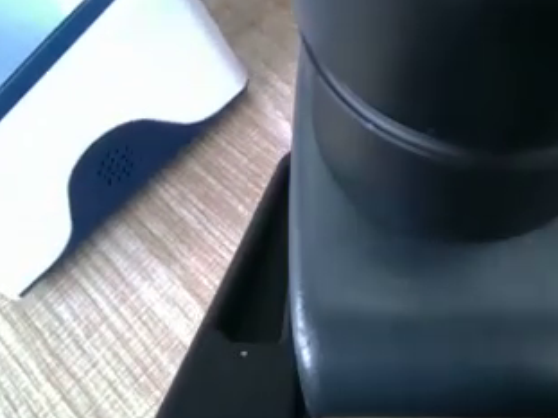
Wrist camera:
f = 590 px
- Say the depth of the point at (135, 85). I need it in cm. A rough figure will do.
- From the viewpoint of this photo, the point at (135, 85) is 18 cm away.
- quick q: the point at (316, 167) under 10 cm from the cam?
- yep
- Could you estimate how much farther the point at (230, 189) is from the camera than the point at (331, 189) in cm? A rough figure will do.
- The distance from the camera to the point at (230, 189) minus the distance to the point at (331, 189) comes out to 13 cm.
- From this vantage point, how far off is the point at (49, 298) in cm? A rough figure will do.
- The point at (49, 298) has a depth from the camera of 21 cm.
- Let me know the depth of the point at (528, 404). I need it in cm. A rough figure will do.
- The distance between the lens and the point at (528, 404) is 7 cm.
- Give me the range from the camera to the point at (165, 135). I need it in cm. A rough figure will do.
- In this image, the depth of the point at (165, 135) is roughly 20 cm.
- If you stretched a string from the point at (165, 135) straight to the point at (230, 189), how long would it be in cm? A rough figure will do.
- The Euclidean distance from the point at (165, 135) to the point at (230, 189) measures 3 cm.
